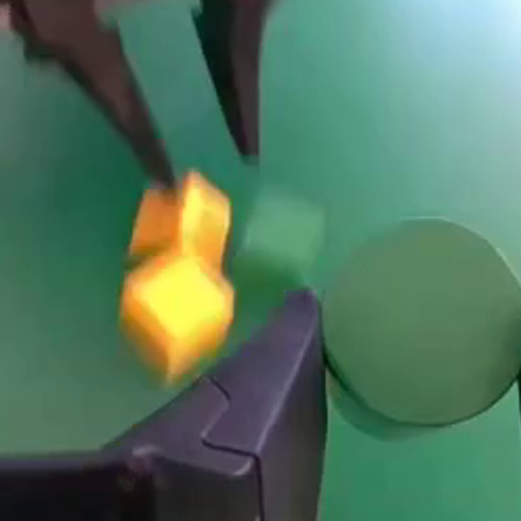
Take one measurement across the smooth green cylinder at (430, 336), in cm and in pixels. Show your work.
Real size ~ 2.8 cm
Edge pixels: (393, 226), (459, 423)
Apparent size = sqrt((459 - 393)**2 + (423 - 226)**2) = 208 px
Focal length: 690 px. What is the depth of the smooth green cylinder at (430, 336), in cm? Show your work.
Distance from the camera = focal length * real size / apparent size = 690 * 2.8 / 208 = 9.3 cm
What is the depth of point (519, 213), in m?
0.37
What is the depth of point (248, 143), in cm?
28.3
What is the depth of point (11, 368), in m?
0.25
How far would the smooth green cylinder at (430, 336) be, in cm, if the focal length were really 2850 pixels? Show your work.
Distance from the camera = focal length * real size / apparent size = 2850 * 2.8 / 208 = 38.4 cm
